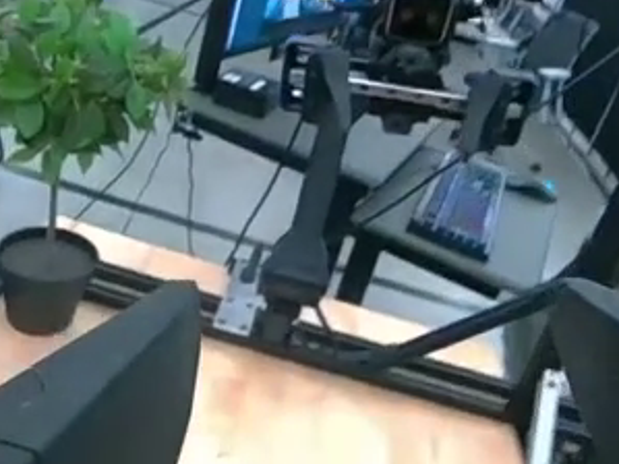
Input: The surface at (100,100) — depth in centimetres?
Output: roughly 64.4 centimetres
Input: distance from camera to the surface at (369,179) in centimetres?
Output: roughly 125.9 centimetres
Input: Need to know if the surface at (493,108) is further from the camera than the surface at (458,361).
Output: nope
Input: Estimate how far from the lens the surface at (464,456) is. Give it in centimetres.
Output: roughly 87.3 centimetres
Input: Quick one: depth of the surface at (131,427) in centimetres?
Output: roughly 7.9 centimetres
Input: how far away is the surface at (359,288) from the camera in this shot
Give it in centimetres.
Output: roughly 188.4 centimetres
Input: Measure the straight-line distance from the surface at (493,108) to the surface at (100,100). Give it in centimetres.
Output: roughly 37.6 centimetres
